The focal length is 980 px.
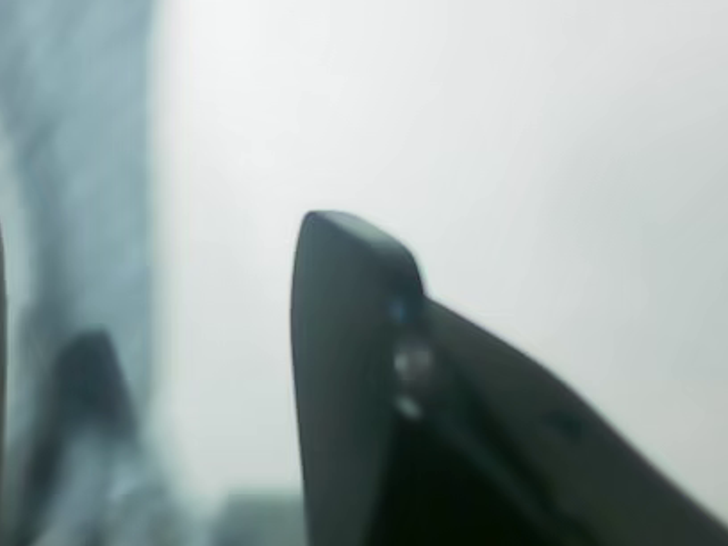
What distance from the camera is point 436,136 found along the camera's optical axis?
0.552 ft

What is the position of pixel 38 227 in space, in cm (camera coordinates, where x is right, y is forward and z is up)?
(-5.6, 16.2, 0.8)

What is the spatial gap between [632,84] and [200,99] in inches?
2.77

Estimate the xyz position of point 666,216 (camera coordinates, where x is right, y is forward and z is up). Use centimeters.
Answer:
(4.9, 17.3, 0.9)

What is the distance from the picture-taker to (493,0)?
0.167 m

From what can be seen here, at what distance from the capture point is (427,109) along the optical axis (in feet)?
0.551

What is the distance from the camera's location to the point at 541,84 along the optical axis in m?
0.169

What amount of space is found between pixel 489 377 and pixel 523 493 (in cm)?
1.4

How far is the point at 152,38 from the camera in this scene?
162mm

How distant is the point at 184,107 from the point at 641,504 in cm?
11.3

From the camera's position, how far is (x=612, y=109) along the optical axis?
171mm

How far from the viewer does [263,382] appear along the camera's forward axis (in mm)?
167

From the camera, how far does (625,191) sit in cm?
17.2

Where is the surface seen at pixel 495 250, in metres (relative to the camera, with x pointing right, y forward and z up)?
(0.021, 0.171, 0.003)

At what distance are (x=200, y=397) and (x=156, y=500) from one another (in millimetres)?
19

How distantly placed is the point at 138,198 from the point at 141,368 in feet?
0.095

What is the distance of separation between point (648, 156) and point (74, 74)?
0.315 feet

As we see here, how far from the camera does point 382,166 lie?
168mm
